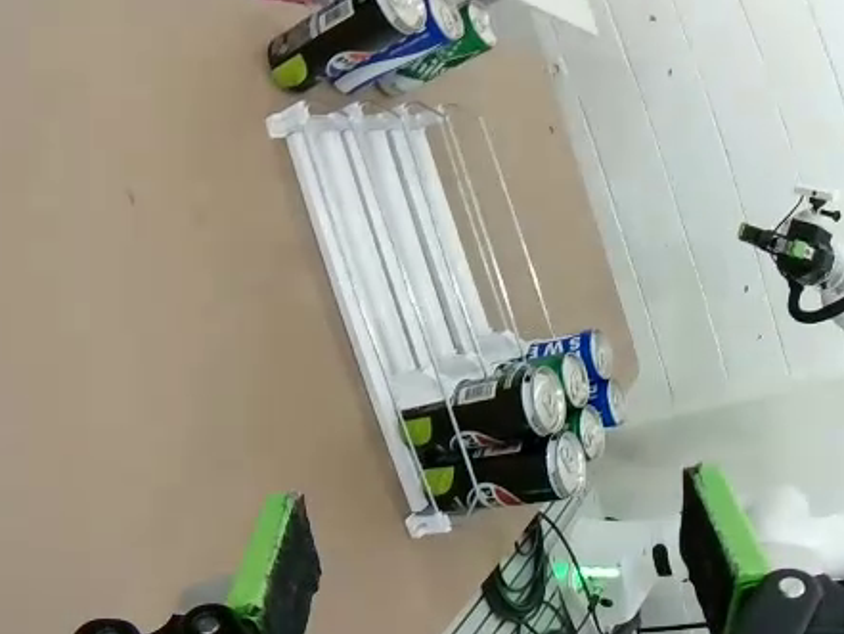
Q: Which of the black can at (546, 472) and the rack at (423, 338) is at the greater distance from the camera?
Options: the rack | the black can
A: the rack
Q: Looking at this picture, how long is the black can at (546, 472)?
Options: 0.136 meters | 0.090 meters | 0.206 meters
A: 0.136 meters
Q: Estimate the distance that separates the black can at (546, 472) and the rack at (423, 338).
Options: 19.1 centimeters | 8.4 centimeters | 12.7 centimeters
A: 19.1 centimeters
